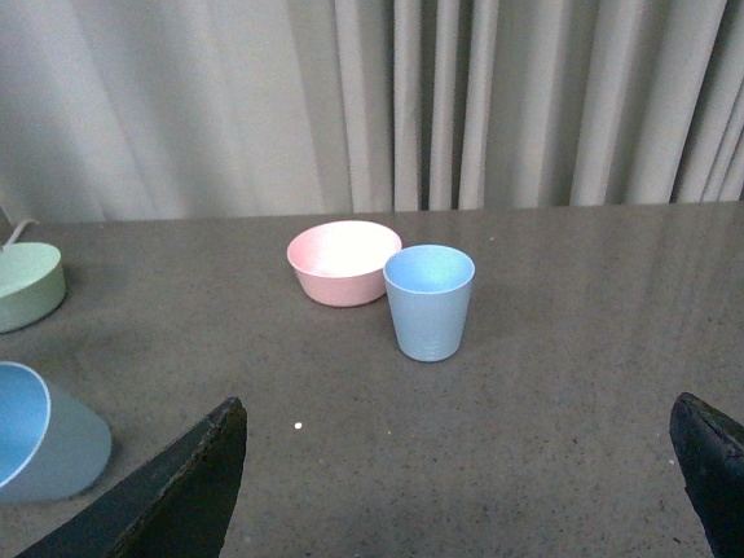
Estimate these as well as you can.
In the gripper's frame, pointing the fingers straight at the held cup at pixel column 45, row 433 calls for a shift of 22.4 centimetres left and 15.0 centimetres down.
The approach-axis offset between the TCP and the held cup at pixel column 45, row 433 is 14.2 centimetres.
